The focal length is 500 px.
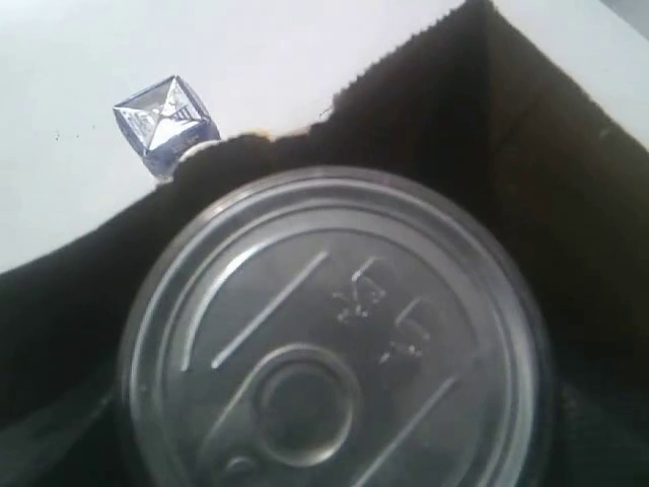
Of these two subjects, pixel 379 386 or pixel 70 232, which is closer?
pixel 379 386

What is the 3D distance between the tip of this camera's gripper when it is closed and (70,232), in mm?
324

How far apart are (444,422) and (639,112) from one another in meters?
0.446

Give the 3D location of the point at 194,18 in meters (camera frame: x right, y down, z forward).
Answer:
(-0.115, -0.181, 0.450)

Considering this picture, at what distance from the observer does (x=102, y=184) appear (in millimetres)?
395

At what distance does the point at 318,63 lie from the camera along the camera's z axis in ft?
1.436

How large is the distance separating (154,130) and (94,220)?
10.4 centimetres

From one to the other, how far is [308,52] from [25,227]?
0.269m

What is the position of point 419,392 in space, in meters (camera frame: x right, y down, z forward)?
(0.015, 0.026, 0.078)

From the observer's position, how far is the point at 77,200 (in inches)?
15.35

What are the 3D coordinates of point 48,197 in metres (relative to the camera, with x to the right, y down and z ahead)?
(-0.213, -0.019, 0.390)

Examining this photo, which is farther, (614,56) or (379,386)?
(614,56)

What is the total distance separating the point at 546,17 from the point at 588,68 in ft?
0.202

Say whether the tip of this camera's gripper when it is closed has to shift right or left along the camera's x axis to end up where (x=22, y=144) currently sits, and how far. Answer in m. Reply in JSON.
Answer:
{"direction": "left", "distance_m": 0.243}

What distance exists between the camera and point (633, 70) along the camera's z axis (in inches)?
17.25

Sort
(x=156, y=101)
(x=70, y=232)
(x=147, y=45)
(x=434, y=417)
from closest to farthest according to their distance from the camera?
1. (x=434, y=417)
2. (x=156, y=101)
3. (x=70, y=232)
4. (x=147, y=45)

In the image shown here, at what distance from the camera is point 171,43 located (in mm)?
440

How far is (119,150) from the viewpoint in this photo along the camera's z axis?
0.405m

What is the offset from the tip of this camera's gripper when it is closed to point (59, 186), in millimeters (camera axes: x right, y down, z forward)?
(-208, -61, 274)

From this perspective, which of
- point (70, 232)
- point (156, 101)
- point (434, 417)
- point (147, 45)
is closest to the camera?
point (434, 417)

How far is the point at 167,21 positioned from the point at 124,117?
0.157 meters

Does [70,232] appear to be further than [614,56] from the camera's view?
No

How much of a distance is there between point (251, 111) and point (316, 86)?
60mm

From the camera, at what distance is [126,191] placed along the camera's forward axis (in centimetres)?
39.3

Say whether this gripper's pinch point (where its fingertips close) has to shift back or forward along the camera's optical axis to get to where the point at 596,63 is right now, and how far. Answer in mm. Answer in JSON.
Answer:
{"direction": "forward", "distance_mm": 320}

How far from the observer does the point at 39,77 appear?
0.425 m

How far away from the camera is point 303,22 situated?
0.451 metres
